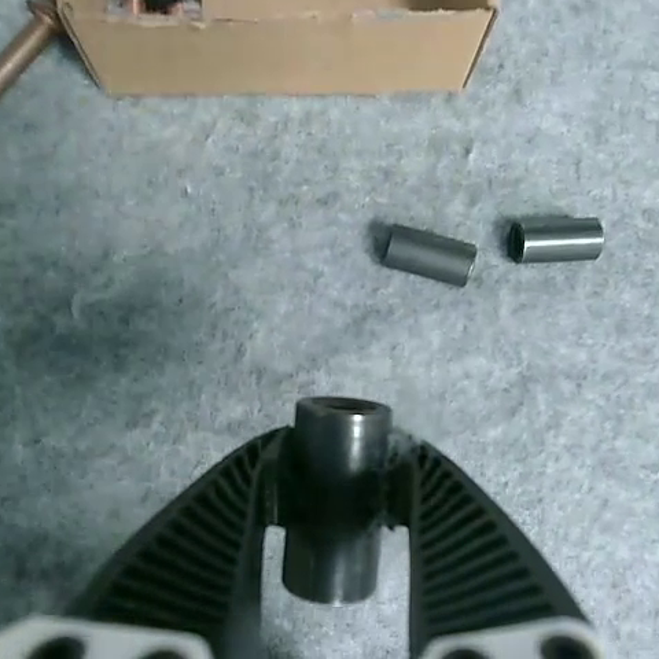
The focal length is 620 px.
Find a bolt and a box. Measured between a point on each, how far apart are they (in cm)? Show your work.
Bolt: pixel (26, 47), depth ~ 24.4 cm
Box: pixel (236, 47), depth ~ 22.9 cm
Offset across the image ~ 8.6 cm
Depth offset = 24.4 - 22.9 = 1.5 cm
Distance = sqrt(offset across the image**2 + depth offset**2) = sqrt(8.6**2 + 1.5**2) = 8.7 cm
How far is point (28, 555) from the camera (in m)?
0.212
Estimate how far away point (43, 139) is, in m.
0.246
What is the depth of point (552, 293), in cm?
25.8
